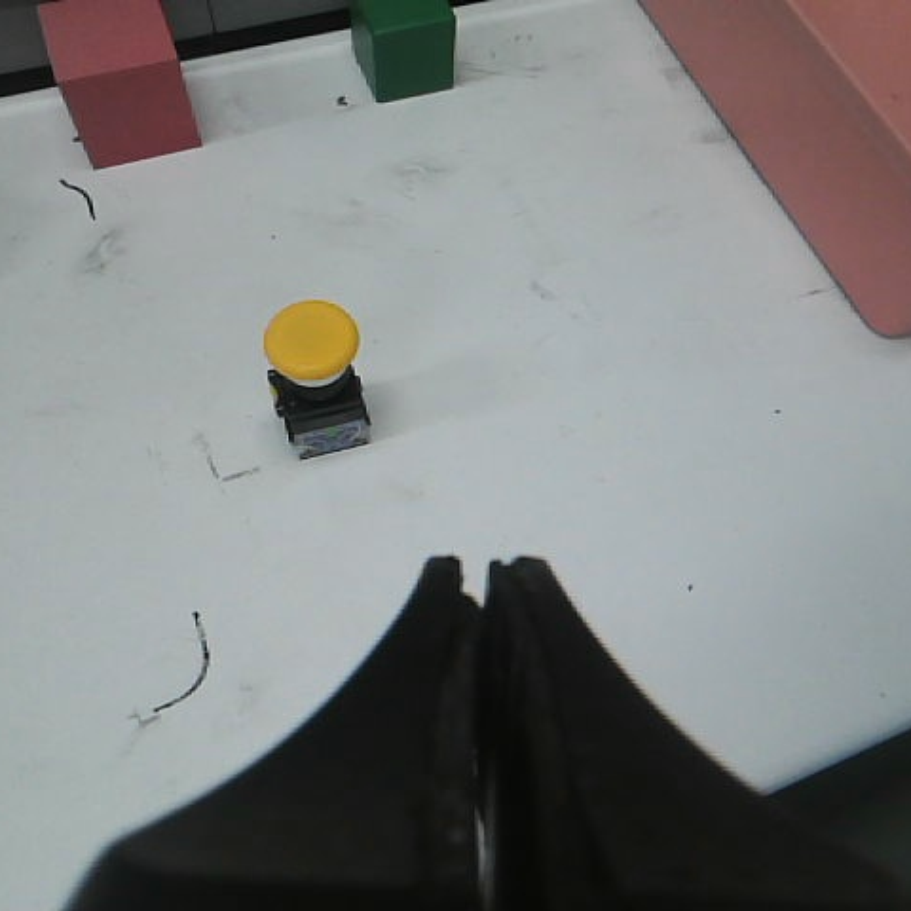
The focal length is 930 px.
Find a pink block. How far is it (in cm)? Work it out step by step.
Position in the image: (112, 57)
Edges: (63, 91), (176, 59)
Apparent size = sqrt((176 - 63)**2 + (91 - 59)**2) = 117 px
True size ~ 5.7 cm
Depth = focal length * true size / apparent size = 930 * 5.7 / 117 = 45.3 cm
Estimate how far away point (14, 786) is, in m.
0.351
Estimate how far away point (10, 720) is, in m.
0.363
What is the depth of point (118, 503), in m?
0.412
